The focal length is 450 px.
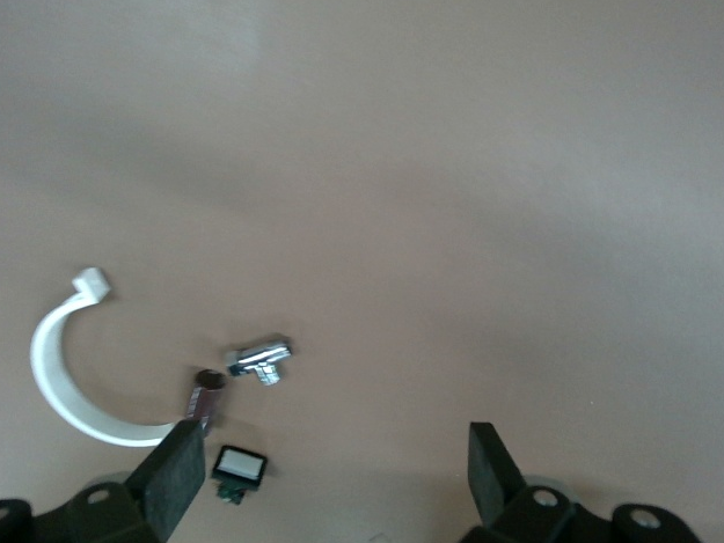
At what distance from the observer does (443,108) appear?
0.349 m

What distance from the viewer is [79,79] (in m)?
0.347

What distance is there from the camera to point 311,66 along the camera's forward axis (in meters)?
0.340

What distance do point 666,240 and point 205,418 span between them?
1.454 ft

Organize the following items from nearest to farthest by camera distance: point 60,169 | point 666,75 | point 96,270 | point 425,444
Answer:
point 666,75
point 60,169
point 96,270
point 425,444

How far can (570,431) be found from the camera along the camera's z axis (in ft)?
1.470

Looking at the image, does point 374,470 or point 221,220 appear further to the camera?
point 374,470

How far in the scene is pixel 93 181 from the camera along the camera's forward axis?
373mm

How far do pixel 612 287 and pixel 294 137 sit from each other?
304mm

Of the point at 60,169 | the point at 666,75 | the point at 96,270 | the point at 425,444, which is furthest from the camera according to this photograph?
the point at 425,444

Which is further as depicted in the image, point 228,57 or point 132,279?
point 132,279

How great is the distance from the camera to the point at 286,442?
0.459 m

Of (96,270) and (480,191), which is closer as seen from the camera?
(480,191)

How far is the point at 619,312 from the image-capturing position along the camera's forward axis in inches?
15.90

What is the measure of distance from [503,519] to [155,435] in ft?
1.427

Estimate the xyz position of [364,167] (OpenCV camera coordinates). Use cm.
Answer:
(0.2, -8.4, 36.5)

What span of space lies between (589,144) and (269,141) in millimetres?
255

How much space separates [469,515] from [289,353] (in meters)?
0.280

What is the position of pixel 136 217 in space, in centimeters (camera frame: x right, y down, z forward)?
(-19.3, -4.6, 38.3)

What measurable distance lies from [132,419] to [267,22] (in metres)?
0.392

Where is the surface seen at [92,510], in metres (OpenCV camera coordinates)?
(-0.060, 0.053, 0.099)

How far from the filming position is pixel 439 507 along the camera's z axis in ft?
1.590

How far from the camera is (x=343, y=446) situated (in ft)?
1.505
